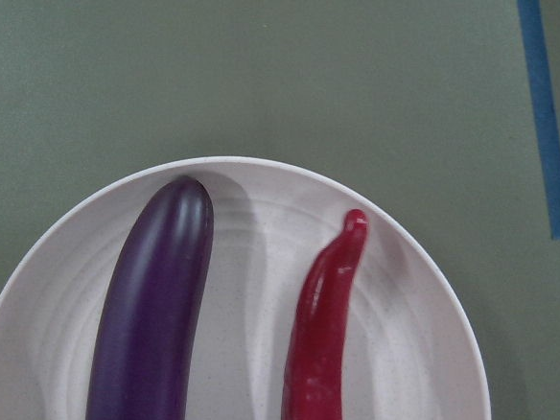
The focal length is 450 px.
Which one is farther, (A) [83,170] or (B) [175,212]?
(A) [83,170]

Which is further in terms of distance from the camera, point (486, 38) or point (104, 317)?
point (486, 38)

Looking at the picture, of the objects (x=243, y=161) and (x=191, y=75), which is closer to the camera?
(x=243, y=161)

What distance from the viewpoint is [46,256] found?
20.6 centimetres

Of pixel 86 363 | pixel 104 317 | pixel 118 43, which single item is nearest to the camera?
pixel 104 317

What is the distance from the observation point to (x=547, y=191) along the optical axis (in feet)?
0.698

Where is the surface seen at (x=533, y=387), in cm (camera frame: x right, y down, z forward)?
(11.6, 8.2, 20.2)

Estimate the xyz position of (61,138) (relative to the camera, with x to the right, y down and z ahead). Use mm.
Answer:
(-119, -39, 243)

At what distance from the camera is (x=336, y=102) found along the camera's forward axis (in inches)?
9.03

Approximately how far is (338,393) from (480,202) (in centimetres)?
11.3

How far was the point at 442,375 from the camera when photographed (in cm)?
19.3

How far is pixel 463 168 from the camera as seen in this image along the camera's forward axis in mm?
218

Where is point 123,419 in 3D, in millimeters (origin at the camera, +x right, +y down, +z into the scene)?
(-62, 83, 175)

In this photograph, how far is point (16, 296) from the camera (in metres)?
0.205

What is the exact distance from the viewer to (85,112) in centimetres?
24.3

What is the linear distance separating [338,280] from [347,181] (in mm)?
50

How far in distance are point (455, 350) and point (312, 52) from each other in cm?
16.0

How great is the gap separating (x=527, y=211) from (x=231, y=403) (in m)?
0.169

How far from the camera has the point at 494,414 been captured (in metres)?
0.202

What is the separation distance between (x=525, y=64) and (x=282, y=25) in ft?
0.408

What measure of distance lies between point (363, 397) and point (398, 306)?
46mm

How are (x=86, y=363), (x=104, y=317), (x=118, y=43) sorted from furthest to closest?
(x=118, y=43), (x=86, y=363), (x=104, y=317)

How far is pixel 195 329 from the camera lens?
0.653 ft
